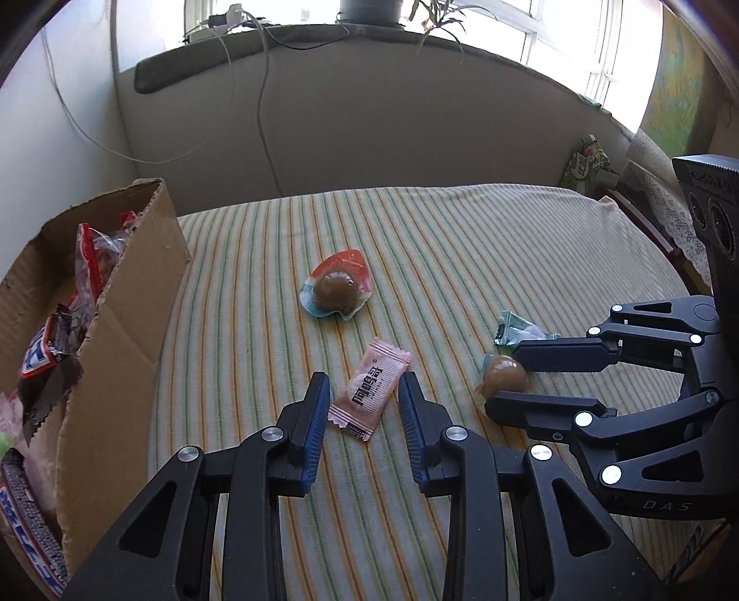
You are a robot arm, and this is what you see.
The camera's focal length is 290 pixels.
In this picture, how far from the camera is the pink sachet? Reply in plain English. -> It's roughly 4.8 inches from the lens.
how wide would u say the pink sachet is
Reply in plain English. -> Approximately 0.8 inches.
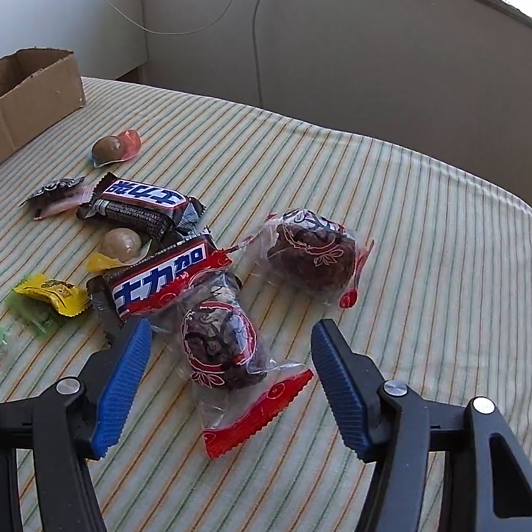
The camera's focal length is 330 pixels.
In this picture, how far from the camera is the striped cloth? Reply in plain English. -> It's roughly 6.3 inches from the lens.
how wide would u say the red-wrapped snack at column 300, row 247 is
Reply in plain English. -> Approximately 1.5 inches.
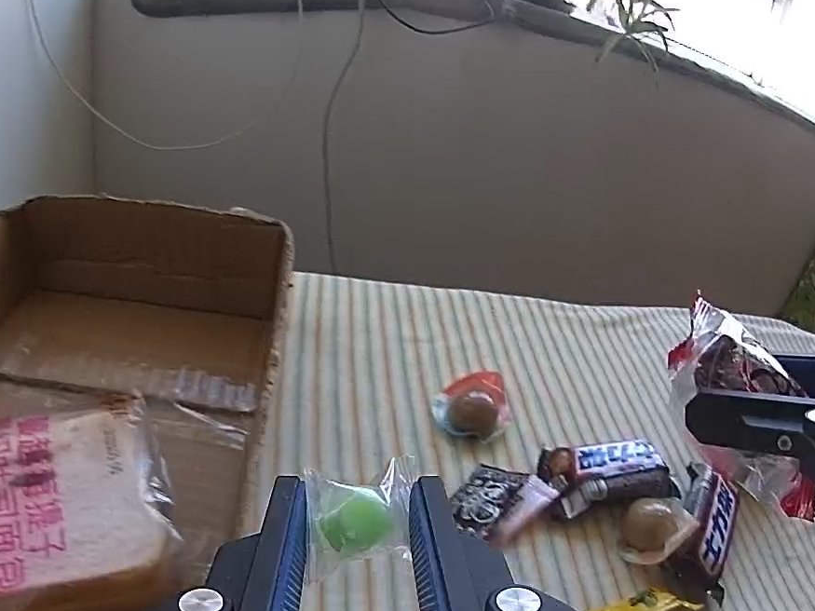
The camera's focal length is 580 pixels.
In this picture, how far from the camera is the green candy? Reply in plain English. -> It's roughly 4.6 inches from the lens.
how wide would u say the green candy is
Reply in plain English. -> Approximately 0.5 inches.
